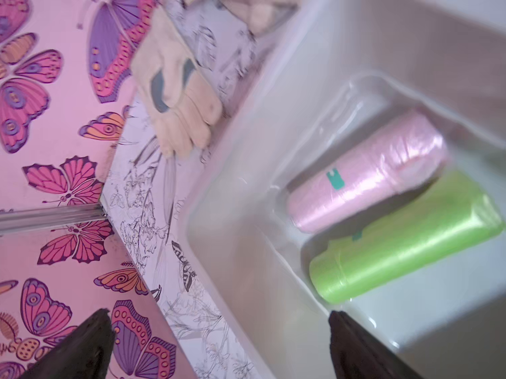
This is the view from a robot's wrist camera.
Query: Does dragging the pink roll at pixel (387, 166) rightward take it away from the middle of the image?
Result: yes
Query: In an upside-down mirrored copy of this picture, flipped only top to bottom, which half holds the green roll at pixel (452, 218): left or right?
Result: right
